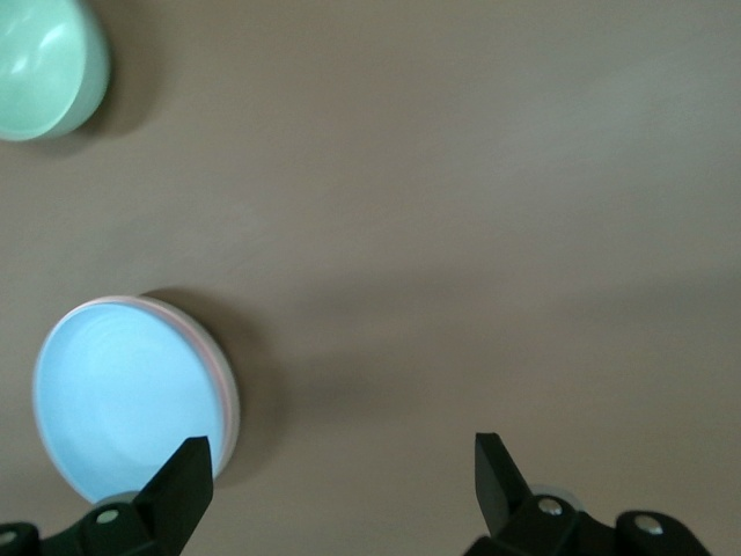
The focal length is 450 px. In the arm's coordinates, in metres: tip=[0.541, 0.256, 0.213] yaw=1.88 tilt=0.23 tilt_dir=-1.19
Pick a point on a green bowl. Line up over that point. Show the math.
Green bowl: at (54, 63)
Going straight down, the gripper lands at: (416, 317)
Offset right in the image ≈ -0.320 m
Offset up in the image ≈ 0.222 m
Image right, in the arm's axes = (cos(yaw), sin(yaw)) = (cos(1.88), sin(1.88)) = (-0.304, 0.953)
Image up, in the arm's axes = (-sin(yaw), cos(yaw)) = (-0.953, -0.304)
Move = offset right × image right + offset up × image up = -0.320 × (-0.304, 0.953) + 0.222 × (-0.953, -0.304) = (-0.114, -0.372) m
Goal = tip + move = (0.541, 0.256) + (-0.114, -0.372) = (0.427, -0.116) m
Distance to move = √((-0.114)² + (-0.372)²) = 0.389 m
Lined up to begin with (within 0.02 m)? 0.389 ≥ 0.02, so no
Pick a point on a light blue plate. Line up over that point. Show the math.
Light blue plate: at (132, 381)
Going straight down, the gripper lands at: (416, 317)
Offset right in the image ≈ -0.248 m
Offset up in the image ≈ -0.059 m
Image right, in the arm's axes = (cos(yaw), sin(yaw)) = (cos(1.88), sin(1.88)) = (-0.304, 0.953)
Image up, in the arm's axes = (-sin(yaw), cos(yaw)) = (-0.953, -0.304)
Move = offset right × image right + offset up × image up = -0.248 × (-0.304, 0.953) + (-0.059) × (-0.953, -0.304) = (0.132, -0.218) m
Goal = tip + move = (0.541, 0.256) + (0.132, -0.218) = (0.673, 0.038) m
Distance to move = √(0.132² + (-0.218)²) = 0.255 m
Lined up to begin with (within 0.02 m)? 0.255 ≥ 0.02, so no
